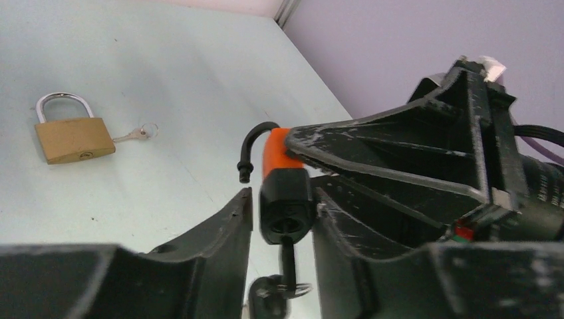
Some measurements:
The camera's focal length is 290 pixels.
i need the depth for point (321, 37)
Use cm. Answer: Looks like 76.7 cm.
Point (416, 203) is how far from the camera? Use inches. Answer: About 4.6 in.
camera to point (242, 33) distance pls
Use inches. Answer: It's about 26.3 in away.
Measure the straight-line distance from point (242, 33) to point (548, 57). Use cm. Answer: About 58.8 cm, straight-line.
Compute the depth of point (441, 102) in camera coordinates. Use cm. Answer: Maybe 14.9 cm.
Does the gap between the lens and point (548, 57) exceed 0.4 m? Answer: yep
